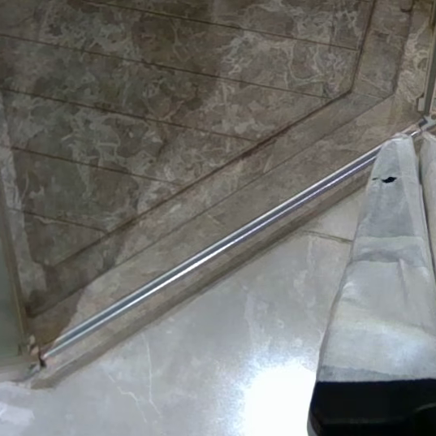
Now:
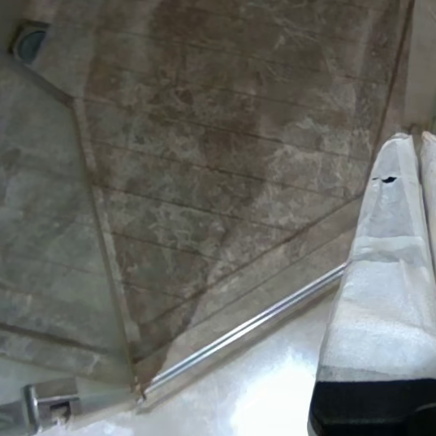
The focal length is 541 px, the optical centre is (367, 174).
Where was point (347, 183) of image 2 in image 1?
[327, 79]
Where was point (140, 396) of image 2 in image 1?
[37, 362]
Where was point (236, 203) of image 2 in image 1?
[179, 106]
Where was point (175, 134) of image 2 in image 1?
[101, 22]
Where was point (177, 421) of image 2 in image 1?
[93, 399]
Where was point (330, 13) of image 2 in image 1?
out of view
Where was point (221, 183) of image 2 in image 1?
[159, 82]
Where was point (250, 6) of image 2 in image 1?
out of view
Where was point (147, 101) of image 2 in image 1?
out of view
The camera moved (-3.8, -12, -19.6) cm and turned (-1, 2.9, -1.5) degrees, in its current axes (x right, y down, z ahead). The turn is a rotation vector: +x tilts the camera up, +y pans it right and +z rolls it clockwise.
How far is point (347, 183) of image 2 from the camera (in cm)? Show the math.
In image 1: (327, 79)
Lens distortion: small
With the camera's turn undone = (327, 79) rotated by (1, -2.9, 1.5) degrees = (302, 67)
Disparity in y = 67 - 183 = -116 px
Pixels from centre = 67 - 174 = -107 px
Depth = (focal length * move down - pixels from centre * move ahead) / disparity = (541 * (-12) - (-107) * (-19.6)) / (-116) = (-6492 - 2097.2) / (-116) = -8589.2 / (-116) = 74.0 cm
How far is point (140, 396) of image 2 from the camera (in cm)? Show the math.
In image 1: (37, 362)
Lens distortion: small
With the camera's turn undone = (37, 362) rotated by (1, -2.9, 1.5) degrees = (-5, 348)
Disparity in x = -5 - 140 = -145 px
Pixels from centre = -5 - 367 = -372 px
Depth = (focal length * move right - pixels from centre * move ahead) / disparity = (541 * (-3.8) - (-372) * (-19.6)) / (-145) = (-2055.8 - 7291.2) / (-145) = -9347 / (-145) = 64.5 cm
